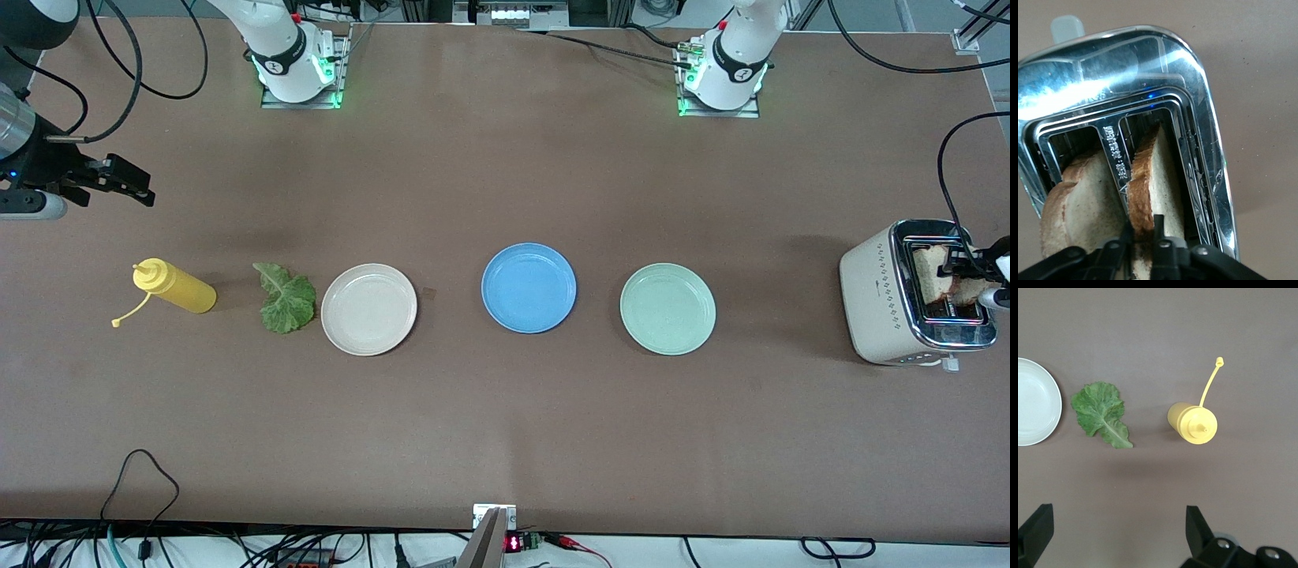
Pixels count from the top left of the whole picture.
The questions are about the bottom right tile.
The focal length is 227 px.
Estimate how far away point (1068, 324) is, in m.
0.50
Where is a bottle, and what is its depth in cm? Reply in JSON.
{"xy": [1193, 422], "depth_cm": 36.2}
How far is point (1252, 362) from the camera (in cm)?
51.0
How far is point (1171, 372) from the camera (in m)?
0.52
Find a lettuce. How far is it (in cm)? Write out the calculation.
Position in the image: (1101, 413)
Opposite edges: (1093, 383), (1105, 442)
Apparent span = sqrt((1105 - 1093)^2 + (442 - 383)^2) = 60 px
True span ≈ 13.9 cm
Distance = focal length * true span / apparent span = 227 * 13.9 / 60 = 52.6 cm
